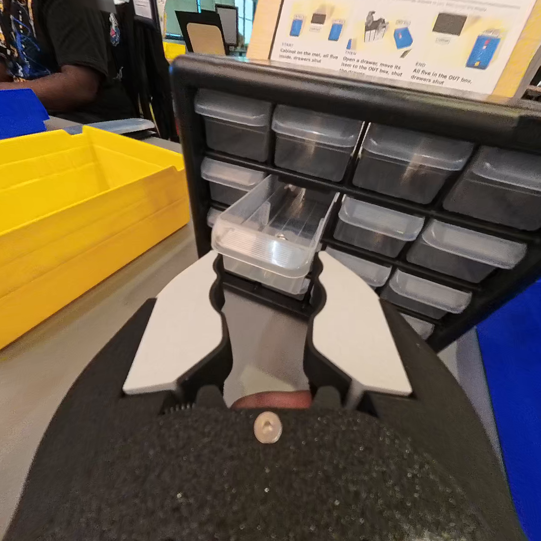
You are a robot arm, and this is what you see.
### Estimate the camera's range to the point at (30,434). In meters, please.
0.171 meters

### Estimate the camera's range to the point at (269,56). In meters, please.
0.319 meters

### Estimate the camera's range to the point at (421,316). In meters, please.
0.206 meters

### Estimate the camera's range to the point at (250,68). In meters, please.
0.135 meters

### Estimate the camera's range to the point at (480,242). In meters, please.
0.147 meters

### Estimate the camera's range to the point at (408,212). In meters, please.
0.157 meters

